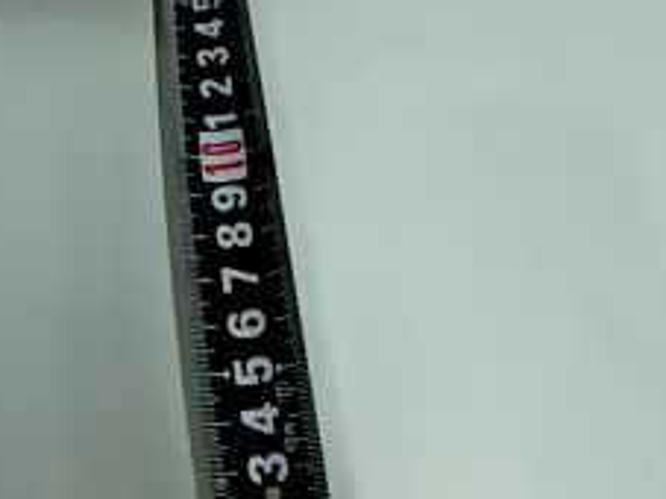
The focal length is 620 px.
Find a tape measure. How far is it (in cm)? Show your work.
Pixel: (236, 297)
Opposite edges: (178, 281), (288, 263)
Apparent size = sqrt((288 - 178)**2 + (281 - 263)**2) = 111 px
Real size ~ 2.3 cm
Distance = focal length * real size / apparent size = 620 * 2.3 / 111 = 12.8 cm
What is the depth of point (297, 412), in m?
0.116
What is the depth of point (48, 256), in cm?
14.6
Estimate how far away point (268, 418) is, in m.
0.115
